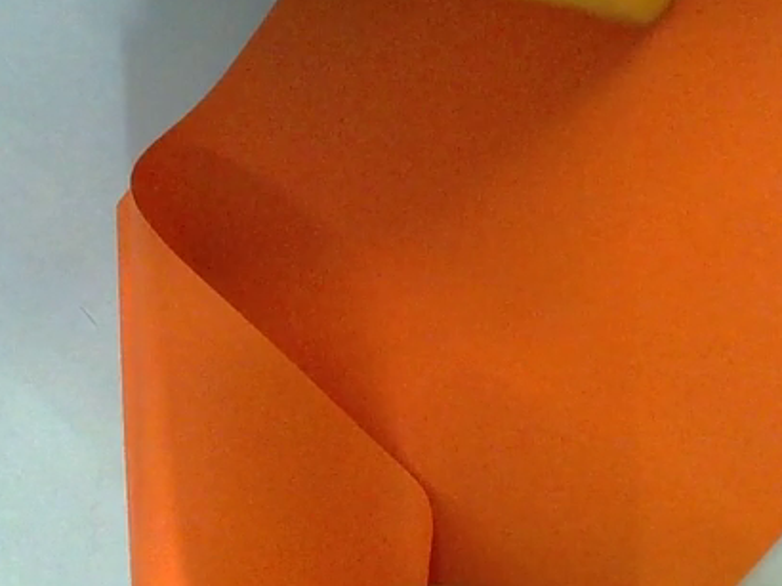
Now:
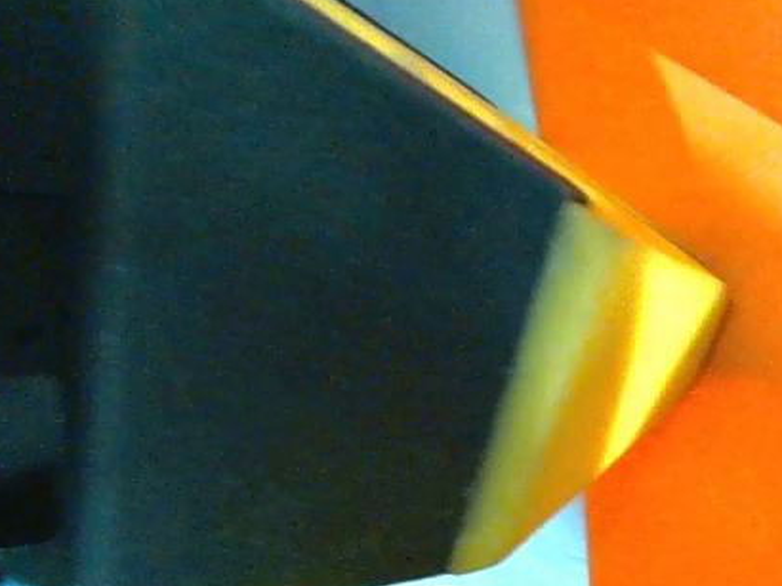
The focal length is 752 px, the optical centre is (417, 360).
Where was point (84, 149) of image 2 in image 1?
out of view
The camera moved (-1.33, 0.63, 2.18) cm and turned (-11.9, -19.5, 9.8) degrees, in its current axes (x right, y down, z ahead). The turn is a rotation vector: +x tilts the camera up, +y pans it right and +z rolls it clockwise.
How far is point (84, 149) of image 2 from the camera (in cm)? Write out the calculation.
In image 1: out of view, so can't triangulate
Depth by eye ≈ 4.7 cm
